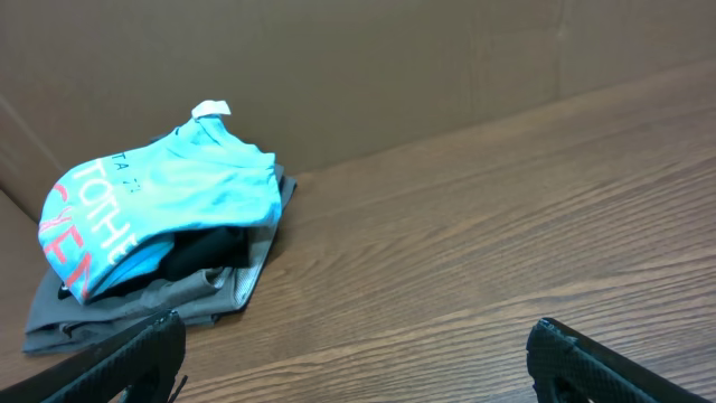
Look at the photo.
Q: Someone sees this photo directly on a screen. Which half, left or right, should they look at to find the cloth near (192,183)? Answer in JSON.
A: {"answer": "left"}
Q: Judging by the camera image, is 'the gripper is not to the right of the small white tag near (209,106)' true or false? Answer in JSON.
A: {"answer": "false"}
